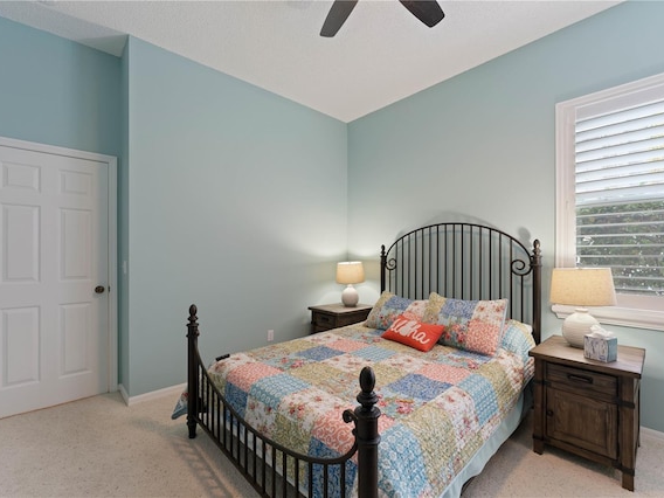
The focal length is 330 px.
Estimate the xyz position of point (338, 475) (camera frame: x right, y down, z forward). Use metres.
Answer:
(0.03, 0.90, 1.32)

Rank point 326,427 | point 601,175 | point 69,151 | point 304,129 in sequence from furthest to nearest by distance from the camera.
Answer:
point 304,129, point 69,151, point 601,175, point 326,427

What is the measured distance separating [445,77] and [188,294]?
326cm

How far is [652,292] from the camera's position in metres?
2.16

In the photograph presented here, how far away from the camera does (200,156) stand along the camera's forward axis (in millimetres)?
3163

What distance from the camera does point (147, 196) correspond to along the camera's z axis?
2.86m

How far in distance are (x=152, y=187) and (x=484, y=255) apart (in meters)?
3.00

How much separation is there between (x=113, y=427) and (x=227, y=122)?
2.77 metres

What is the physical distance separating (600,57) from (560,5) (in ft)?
1.58

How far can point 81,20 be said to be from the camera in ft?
8.50

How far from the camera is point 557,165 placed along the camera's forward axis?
2.55 meters

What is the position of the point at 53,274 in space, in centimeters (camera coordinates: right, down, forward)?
(-231, 21, 279)

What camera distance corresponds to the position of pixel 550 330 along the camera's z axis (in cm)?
260

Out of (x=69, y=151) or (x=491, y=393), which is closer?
(x=491, y=393)

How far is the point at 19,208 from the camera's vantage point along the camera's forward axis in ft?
8.69

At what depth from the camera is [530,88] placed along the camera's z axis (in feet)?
8.95

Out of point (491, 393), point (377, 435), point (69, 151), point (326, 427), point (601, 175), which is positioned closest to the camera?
point (377, 435)

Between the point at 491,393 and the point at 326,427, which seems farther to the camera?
the point at 491,393

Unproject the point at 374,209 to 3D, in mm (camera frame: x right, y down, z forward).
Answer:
(527, -481, 4060)

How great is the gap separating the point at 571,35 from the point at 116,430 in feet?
14.7

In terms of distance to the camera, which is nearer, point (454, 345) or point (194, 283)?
point (454, 345)

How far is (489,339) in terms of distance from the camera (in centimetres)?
227

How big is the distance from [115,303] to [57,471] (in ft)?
4.64
